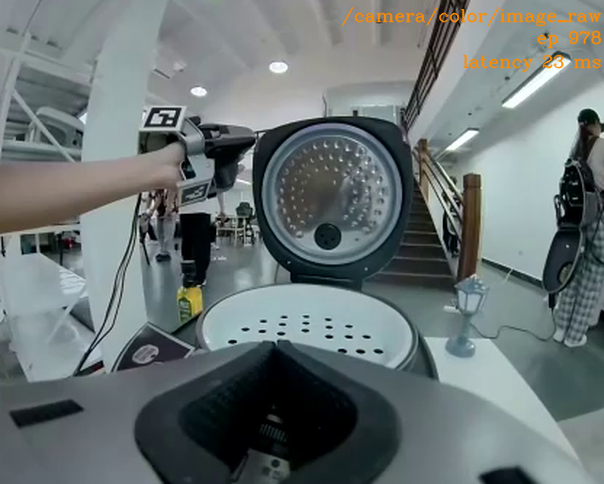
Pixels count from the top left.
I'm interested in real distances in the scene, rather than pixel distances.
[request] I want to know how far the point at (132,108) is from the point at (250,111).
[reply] About 7.08 meters, straight-line.
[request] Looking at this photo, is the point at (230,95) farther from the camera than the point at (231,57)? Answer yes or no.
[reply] Yes.
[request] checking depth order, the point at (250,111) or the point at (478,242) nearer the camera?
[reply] The point at (478,242) is in front.
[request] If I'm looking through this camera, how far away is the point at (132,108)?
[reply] About 0.87 meters.
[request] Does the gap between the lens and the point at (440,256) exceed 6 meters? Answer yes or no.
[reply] No.
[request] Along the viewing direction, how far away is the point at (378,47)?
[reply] I'd say 5.28 meters.
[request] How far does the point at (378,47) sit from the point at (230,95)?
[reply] roughly 5.25 meters
